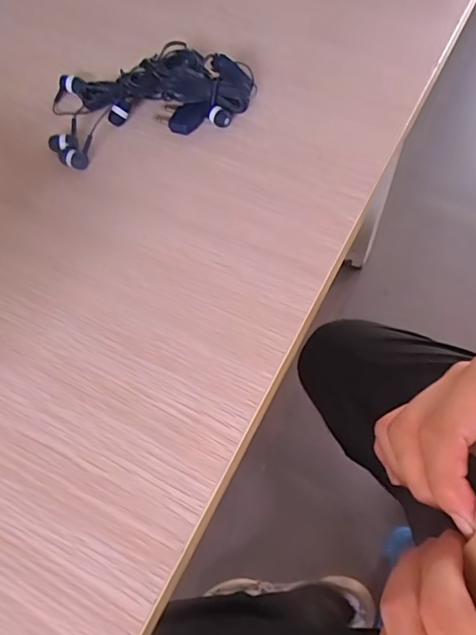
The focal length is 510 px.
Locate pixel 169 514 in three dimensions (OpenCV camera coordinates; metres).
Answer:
(-0.031, 0.088, 0.227)

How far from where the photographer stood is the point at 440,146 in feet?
3.909

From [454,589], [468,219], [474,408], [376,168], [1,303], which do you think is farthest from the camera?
[468,219]

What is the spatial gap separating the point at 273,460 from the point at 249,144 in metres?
0.709

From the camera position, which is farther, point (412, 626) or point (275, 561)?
point (275, 561)

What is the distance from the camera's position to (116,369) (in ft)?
0.862

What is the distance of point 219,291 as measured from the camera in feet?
0.935

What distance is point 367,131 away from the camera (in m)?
0.345

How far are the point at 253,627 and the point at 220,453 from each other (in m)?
0.306

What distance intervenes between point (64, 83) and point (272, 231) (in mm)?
198

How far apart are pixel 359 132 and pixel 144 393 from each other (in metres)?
0.225

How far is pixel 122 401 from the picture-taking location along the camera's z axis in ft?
0.832

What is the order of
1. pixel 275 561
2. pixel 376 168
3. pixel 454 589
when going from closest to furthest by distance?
pixel 454 589, pixel 376 168, pixel 275 561

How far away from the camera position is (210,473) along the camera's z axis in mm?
236

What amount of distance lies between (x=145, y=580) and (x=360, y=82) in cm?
34.1

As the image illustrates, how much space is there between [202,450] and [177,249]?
0.394ft

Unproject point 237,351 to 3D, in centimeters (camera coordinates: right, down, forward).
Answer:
(0.0, 1.8, 26.7)

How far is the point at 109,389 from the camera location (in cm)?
25.7

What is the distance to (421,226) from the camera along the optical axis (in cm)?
117.3

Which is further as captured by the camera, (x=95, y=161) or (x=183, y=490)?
(x=95, y=161)

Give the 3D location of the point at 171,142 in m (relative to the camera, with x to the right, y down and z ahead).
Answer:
(-0.045, -0.118, 0.342)

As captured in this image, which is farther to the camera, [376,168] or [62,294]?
[376,168]

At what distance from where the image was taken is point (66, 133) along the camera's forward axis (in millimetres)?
339
